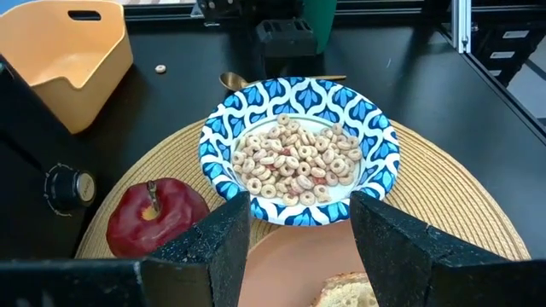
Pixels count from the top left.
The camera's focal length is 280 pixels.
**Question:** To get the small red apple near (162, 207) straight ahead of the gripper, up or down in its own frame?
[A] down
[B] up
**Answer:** A

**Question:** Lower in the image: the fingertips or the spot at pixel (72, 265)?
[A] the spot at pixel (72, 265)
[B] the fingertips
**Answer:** A

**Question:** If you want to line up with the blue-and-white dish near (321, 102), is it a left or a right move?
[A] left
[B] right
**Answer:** B

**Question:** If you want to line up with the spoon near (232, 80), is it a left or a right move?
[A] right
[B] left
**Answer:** B

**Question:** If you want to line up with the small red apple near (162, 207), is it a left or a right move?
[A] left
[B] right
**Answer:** A

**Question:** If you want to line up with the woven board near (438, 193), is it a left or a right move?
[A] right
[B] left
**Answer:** A

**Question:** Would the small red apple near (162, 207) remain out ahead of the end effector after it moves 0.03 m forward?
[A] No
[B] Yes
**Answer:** B

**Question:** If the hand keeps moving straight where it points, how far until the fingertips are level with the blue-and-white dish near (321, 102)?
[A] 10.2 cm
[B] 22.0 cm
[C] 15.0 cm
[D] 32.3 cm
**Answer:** B

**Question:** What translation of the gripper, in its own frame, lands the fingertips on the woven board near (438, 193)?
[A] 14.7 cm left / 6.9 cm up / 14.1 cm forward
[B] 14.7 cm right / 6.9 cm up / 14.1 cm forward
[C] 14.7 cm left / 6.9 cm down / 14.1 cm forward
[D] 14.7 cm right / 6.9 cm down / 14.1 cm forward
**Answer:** D

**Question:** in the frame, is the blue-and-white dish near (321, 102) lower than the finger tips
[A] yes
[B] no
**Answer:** B

